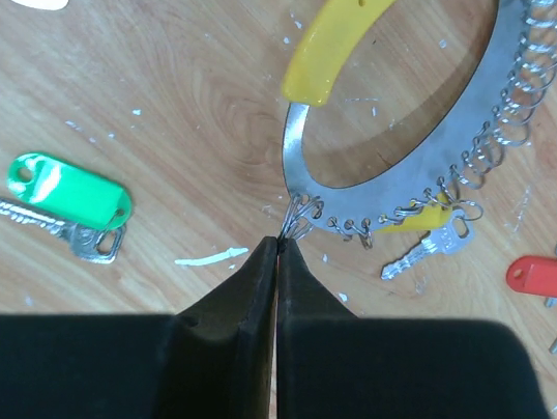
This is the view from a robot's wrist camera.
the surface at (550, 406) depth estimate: 270 mm
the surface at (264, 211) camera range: 187 mm
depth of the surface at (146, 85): 160 mm
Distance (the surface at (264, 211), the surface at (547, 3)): 153 mm
